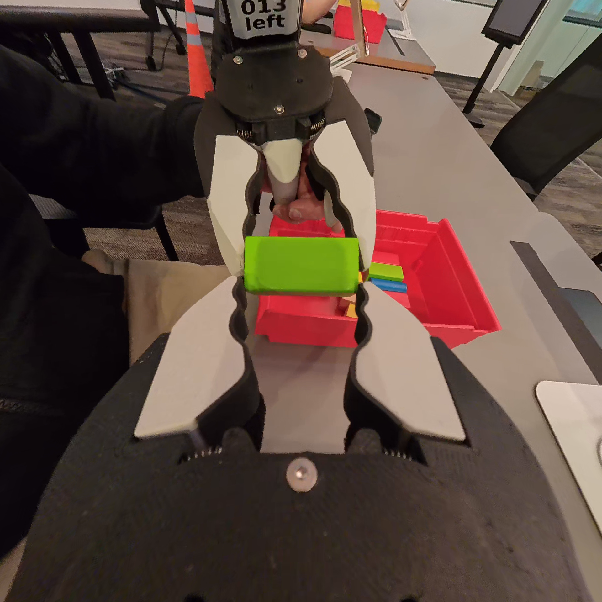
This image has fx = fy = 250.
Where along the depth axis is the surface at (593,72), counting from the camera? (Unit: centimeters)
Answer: I'd say 90.8 cm.
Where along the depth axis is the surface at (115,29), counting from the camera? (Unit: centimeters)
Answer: I'd say 41.4 cm.
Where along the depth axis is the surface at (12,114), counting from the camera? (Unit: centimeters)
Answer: I'd say 24.0 cm.
